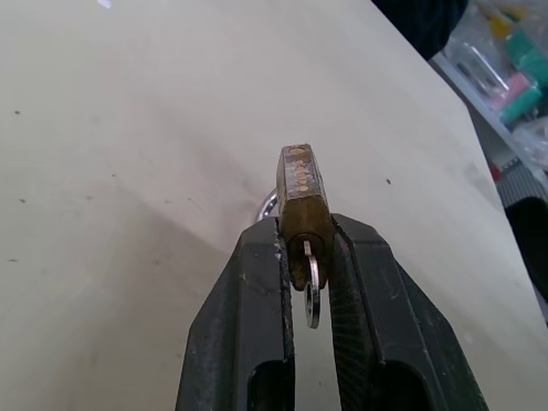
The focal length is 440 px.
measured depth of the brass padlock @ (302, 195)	9 centimeters
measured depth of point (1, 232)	8 centimeters
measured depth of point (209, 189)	13 centimeters
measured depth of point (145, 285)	9 centimeters
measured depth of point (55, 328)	8 centimeters
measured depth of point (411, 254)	20 centimeters
